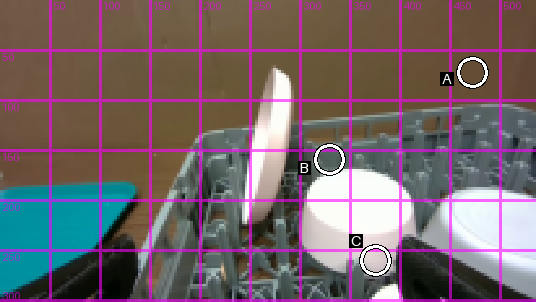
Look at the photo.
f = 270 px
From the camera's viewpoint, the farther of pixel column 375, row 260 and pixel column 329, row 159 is pixel column 329, row 159.
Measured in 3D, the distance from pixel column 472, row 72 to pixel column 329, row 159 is 37 cm.
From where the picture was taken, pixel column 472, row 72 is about 55 cm away.
